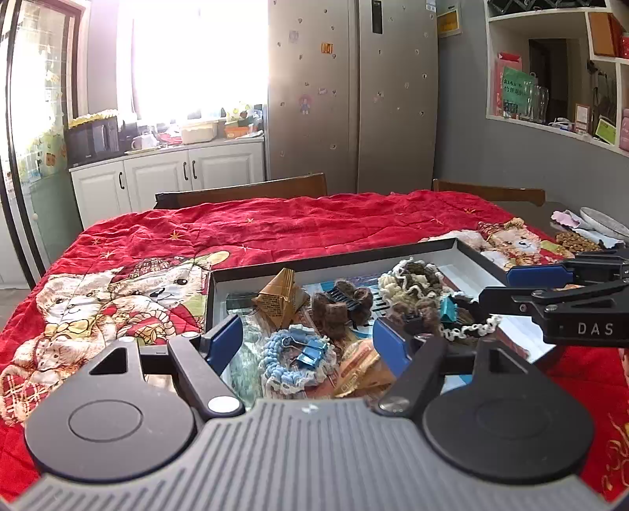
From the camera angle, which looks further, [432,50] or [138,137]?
[138,137]

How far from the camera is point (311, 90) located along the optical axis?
4.034 ft

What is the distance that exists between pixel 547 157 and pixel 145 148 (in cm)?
213.4

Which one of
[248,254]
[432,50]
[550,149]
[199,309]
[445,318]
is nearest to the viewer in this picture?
[445,318]

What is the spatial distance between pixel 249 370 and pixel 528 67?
5.499 ft

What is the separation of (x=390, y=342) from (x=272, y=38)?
55.42 inches

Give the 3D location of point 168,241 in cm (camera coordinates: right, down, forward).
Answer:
(-23.1, -1.3, 43.4)

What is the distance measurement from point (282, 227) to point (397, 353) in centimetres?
38.6

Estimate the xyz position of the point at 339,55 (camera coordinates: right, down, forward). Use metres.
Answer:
(0.133, -0.923, 1.168)

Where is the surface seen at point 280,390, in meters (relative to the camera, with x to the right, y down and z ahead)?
(-0.023, 0.106, 0.202)

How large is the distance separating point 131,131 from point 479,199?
195.0 centimetres

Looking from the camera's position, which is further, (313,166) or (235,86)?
(235,86)

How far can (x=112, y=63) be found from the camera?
4.758 ft

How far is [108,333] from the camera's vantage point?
0.820 feet

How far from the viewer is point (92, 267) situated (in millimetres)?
361

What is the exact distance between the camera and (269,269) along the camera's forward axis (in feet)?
1.017

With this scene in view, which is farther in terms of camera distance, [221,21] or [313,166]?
[221,21]

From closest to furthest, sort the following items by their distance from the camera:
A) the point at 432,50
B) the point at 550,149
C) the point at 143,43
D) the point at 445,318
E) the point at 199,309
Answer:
the point at 445,318 → the point at 199,309 → the point at 550,149 → the point at 432,50 → the point at 143,43

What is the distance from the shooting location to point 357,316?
0.258m

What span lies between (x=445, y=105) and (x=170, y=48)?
1.931 metres

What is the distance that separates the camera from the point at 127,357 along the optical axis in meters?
0.075

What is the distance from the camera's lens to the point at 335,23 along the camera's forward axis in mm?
1086

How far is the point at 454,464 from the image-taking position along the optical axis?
38 mm
